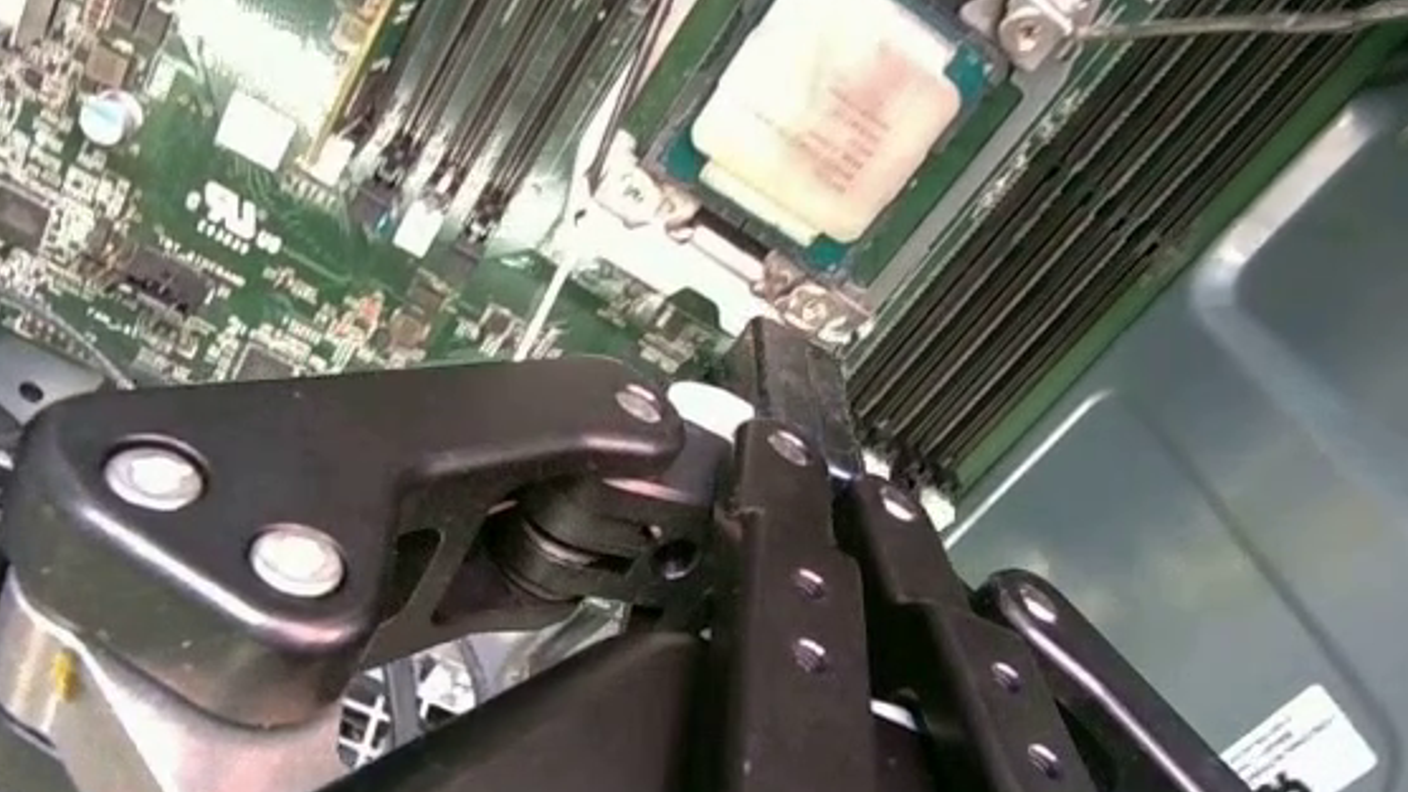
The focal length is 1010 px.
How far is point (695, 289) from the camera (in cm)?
21.5
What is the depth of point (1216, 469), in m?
0.196
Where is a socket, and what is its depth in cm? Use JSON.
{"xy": [1014, 24], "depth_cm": 19.2}
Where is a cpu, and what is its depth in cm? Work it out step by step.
Pixel: (831, 94)
Endpoints: (754, 211), (903, 7)
Apparent size = √((903 - 754)² + (211 - 7)²) = 253 px
True size ≈ 4.8 cm
Depth = focal length · true size / apparent size = 1010 · 4.8 / 253 = 19.2 cm
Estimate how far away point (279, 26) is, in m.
0.195
